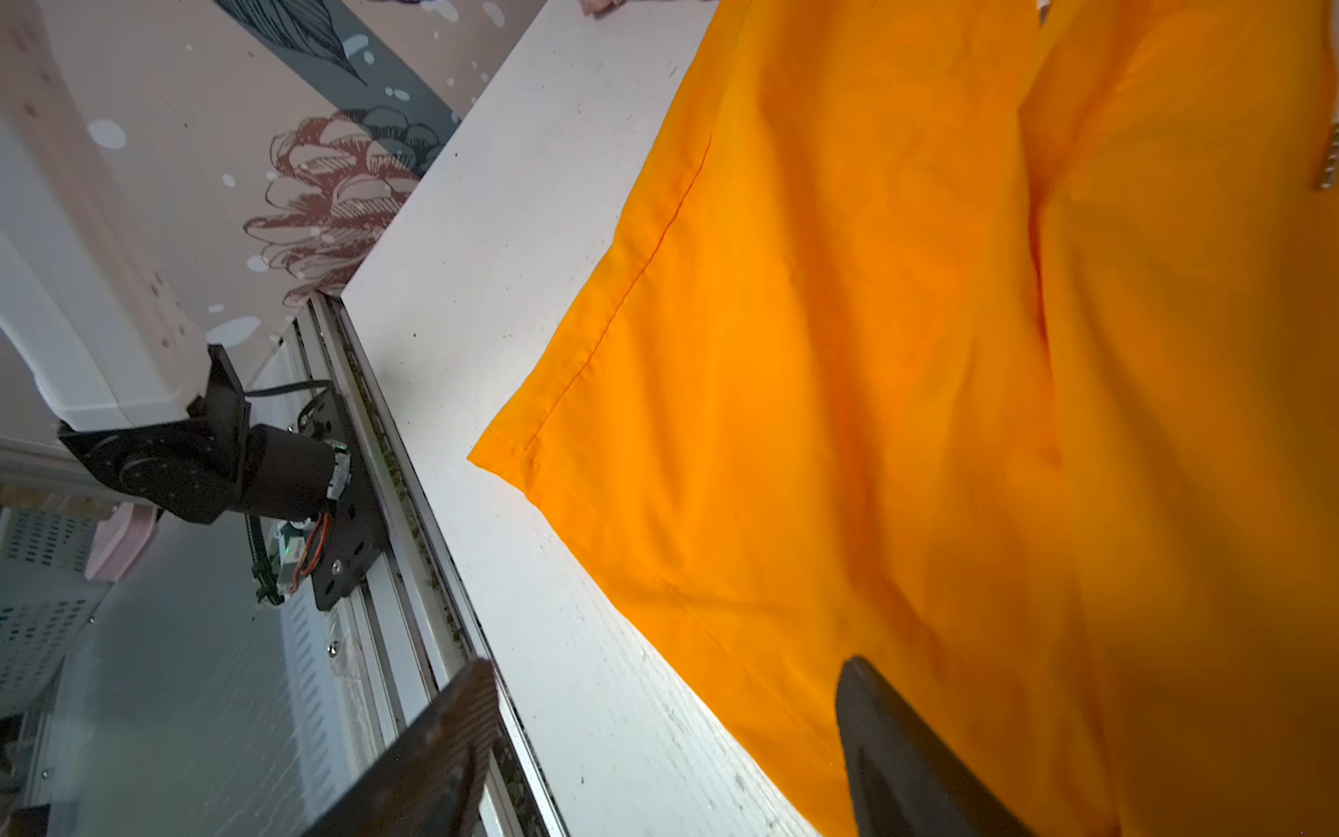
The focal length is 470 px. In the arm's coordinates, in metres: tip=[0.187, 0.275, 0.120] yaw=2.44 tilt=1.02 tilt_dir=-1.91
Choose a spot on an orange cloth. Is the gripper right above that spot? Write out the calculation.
Orange cloth: pixel (923, 411)
Where the gripper would land: (805, 667)
Error right in the image ≈ 0.058 m
Error up in the image ≈ 0.080 m
Image right, in the arm's axes = (cos(yaw), sin(yaw)) = (cos(2.44), sin(2.44)) = (-0.764, 0.645)
Image up, in the arm's axes = (-sin(yaw), cos(yaw)) = (-0.645, -0.764)
Move = error right × image right + error up × image up = 0.058 × (-0.764, 0.645) + 0.080 × (-0.645, -0.764) = (-0.096, -0.024) m
New position = tip + move = (0.187, 0.275) + (-0.096, -0.024) = (0.091, 0.251) m
Length of the move = √((-0.096)² + (-0.024)²) = 0.099 m
Lined up (within 0.02 m)? 0.099 ≥ 0.02, so no
